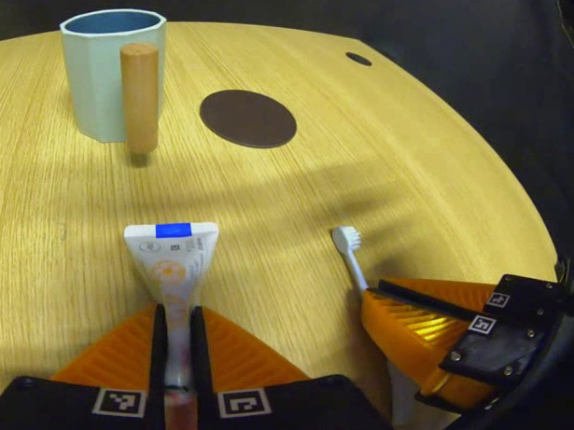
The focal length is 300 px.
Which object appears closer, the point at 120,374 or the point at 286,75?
the point at 120,374

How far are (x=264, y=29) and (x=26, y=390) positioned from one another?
1.980 ft

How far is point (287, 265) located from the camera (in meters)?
0.19

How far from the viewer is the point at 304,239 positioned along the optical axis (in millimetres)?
209

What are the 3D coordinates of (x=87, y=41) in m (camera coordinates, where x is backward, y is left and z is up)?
(-0.117, 0.107, 0.117)

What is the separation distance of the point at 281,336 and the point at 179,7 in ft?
1.77

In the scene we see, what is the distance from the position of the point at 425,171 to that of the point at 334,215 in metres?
0.16

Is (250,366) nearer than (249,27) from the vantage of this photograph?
Yes

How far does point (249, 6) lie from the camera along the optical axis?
42.1 centimetres

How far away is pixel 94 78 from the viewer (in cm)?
14.2

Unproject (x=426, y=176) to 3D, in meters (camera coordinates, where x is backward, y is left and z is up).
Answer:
(-0.311, -0.162, 0.041)

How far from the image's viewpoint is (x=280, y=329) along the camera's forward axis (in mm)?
167

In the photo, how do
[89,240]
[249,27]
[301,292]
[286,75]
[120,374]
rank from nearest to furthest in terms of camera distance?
[120,374] < [89,240] < [301,292] < [286,75] < [249,27]

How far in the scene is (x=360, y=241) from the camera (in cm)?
22.6

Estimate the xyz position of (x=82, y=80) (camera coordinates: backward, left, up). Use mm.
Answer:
(-143, 128, 102)

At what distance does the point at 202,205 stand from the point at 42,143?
0.489ft

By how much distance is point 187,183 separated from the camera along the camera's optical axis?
20.1 cm

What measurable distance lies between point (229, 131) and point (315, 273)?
15.0cm

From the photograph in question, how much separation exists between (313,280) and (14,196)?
0.713ft

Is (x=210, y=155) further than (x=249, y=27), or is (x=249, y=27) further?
(x=249, y=27)

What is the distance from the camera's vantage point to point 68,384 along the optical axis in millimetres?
59

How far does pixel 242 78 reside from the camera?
310 mm

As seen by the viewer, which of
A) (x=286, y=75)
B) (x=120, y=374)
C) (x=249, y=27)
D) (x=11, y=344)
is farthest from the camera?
(x=249, y=27)
